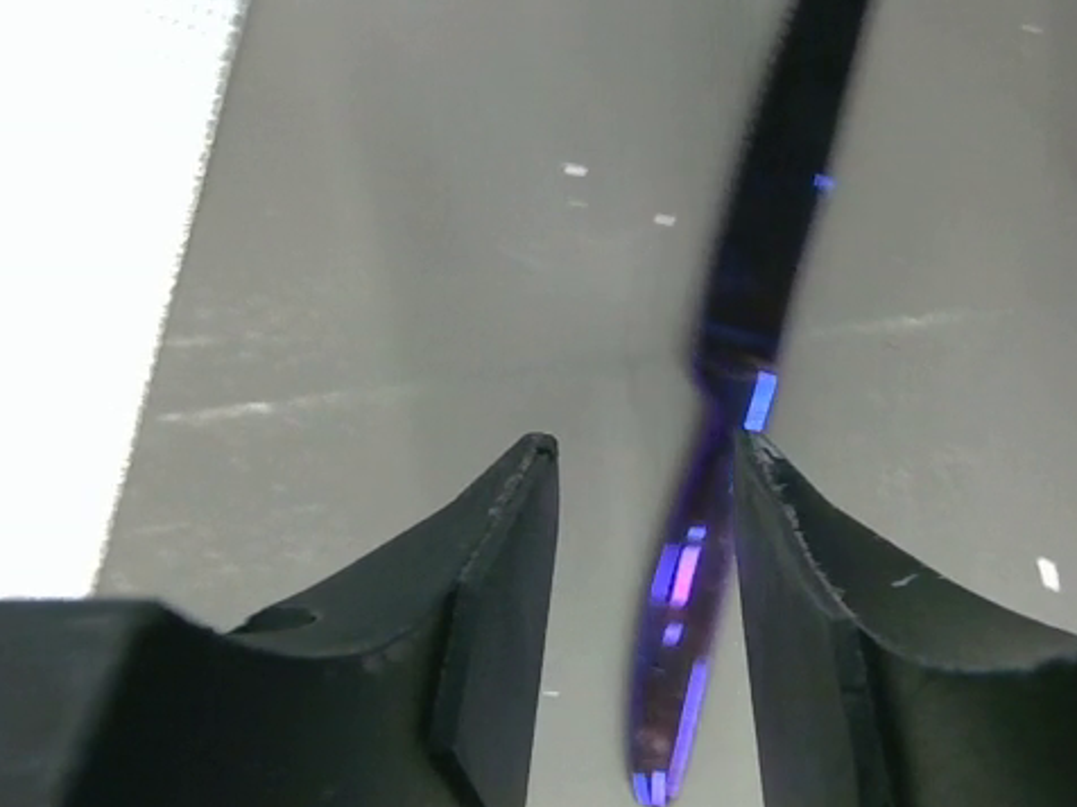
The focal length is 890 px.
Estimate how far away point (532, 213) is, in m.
0.184
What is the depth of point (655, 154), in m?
0.183
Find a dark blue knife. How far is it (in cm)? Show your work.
Position in the image: (783, 175)
Opposite edges: (704, 302), (783, 321)
Size in pixels = √((783 - 704)² + (321 - 302)²) = 81 px
Actual size ≈ 1.8 cm
Depth = focal length · actual size / size in pixels = 890 · 1.8 / 81 = 19.8 cm
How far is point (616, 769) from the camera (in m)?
0.207
